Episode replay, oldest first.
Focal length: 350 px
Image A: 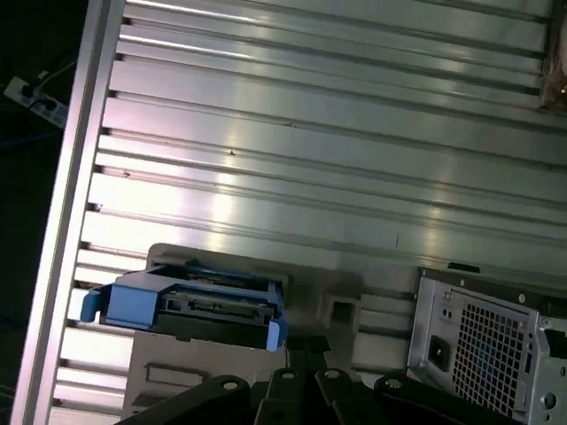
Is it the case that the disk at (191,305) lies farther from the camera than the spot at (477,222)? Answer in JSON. {"value": false}
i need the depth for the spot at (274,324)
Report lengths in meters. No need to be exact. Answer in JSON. {"value_m": 0.20}
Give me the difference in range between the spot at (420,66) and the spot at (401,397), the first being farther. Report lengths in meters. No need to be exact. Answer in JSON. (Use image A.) {"value_m": 0.27}
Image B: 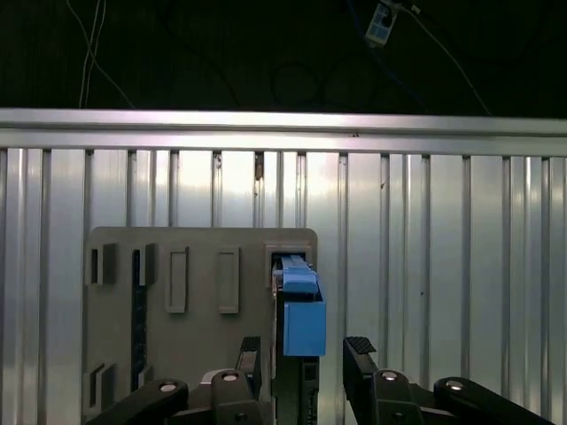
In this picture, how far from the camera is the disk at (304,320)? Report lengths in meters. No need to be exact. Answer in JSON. {"value_m": 0.17}
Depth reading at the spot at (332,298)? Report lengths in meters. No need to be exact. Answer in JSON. {"value_m": 0.33}
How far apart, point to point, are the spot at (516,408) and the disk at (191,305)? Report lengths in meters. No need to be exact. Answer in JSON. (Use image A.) {"value_m": 0.20}
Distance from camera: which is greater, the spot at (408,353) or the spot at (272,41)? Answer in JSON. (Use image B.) {"value": "spot at (272,41)"}
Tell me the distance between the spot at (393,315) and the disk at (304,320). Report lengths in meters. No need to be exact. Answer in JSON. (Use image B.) {"value_m": 0.20}
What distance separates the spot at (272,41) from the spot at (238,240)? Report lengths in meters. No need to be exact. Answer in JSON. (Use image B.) {"value_m": 1.05}
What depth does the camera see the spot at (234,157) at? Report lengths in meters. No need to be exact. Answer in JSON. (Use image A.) {"value_m": 0.37}
